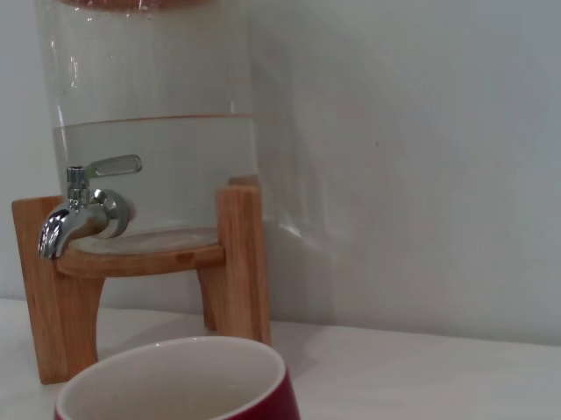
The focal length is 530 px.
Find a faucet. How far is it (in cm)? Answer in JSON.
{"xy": [92, 212], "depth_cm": 34.2}
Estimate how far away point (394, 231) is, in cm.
46.1
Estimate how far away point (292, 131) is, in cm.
48.5
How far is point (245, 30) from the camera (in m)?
0.489
